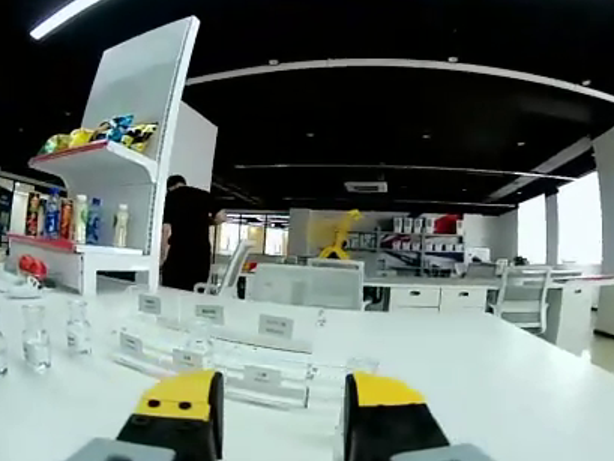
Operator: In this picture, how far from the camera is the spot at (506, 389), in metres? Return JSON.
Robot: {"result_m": 0.38}
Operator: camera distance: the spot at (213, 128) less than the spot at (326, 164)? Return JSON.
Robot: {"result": true}
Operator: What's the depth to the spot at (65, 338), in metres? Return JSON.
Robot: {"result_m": 0.45}
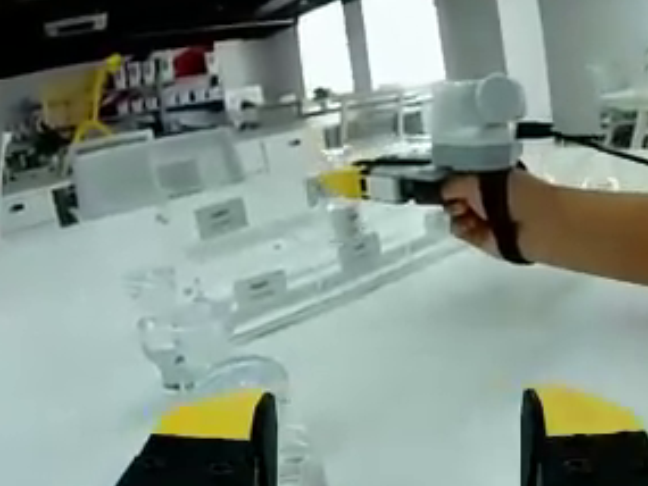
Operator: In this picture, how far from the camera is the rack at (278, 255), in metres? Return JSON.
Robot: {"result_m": 0.45}
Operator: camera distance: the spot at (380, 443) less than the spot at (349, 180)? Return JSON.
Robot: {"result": true}
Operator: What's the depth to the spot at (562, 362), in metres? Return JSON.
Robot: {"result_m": 0.29}
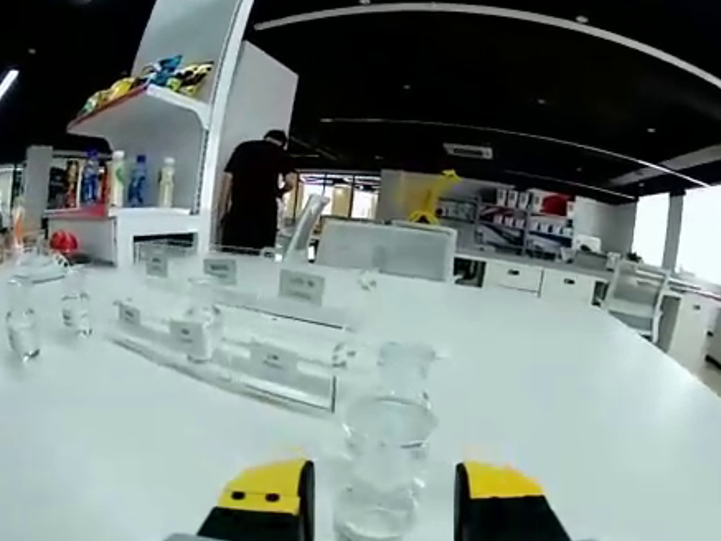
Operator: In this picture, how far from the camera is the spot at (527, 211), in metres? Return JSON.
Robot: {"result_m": 5.58}
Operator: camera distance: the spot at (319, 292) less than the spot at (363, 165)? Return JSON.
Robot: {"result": true}
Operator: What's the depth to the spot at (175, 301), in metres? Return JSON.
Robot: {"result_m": 0.37}
